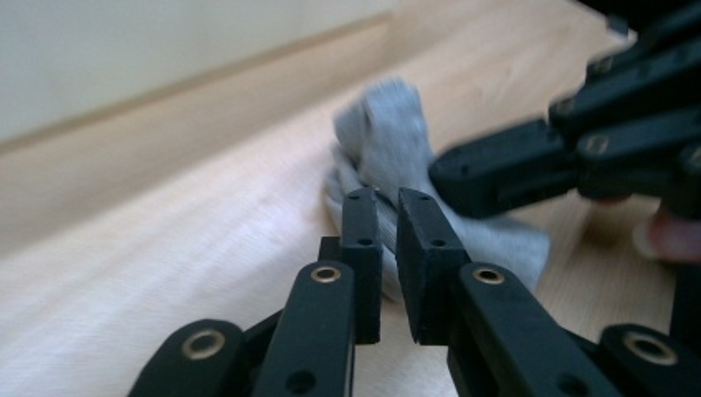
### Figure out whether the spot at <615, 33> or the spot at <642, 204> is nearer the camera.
spot at <642, 204>

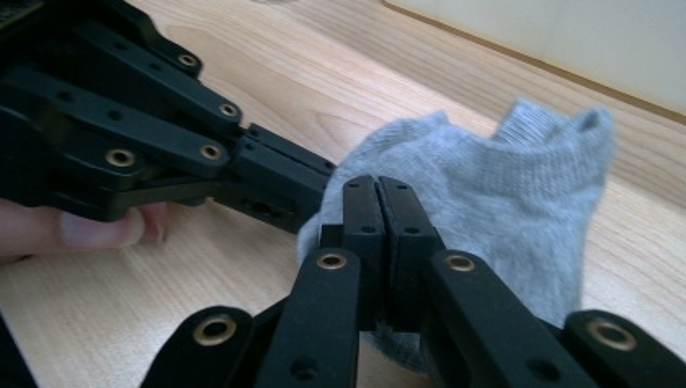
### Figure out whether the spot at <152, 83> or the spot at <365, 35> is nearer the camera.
spot at <152, 83>

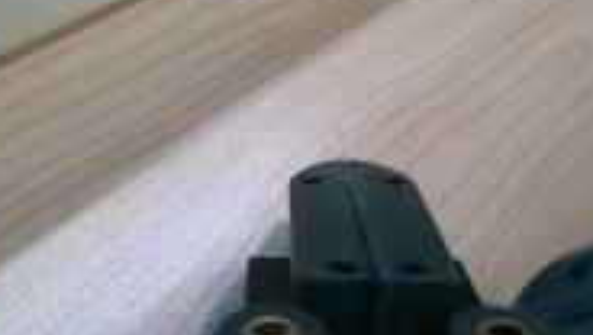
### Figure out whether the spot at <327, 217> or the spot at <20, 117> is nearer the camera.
spot at <327, 217>

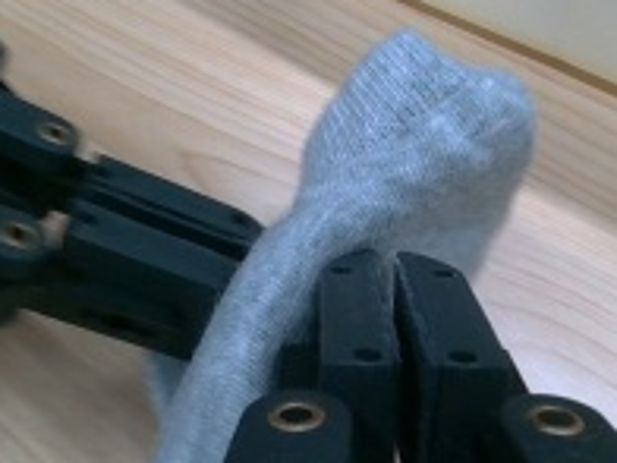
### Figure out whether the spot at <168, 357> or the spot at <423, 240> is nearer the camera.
spot at <423, 240>

